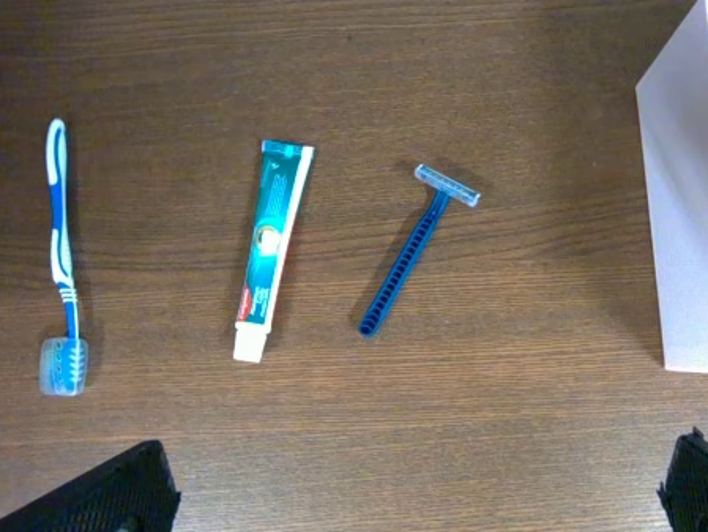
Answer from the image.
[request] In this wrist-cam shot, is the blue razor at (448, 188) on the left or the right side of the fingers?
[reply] Right, as far as I can tell.
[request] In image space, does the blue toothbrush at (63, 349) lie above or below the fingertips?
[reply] The blue toothbrush at (63, 349) appears above the fingertips in the image.
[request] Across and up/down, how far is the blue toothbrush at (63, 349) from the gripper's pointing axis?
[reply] Move the gripper 227 millimeters left and 106 millimeters down.
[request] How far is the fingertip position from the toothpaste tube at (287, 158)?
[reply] approx 285 millimeters
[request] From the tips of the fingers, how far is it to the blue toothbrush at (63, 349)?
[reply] My estimate: 321 millimeters.
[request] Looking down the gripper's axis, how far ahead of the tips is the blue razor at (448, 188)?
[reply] 248 millimeters more.
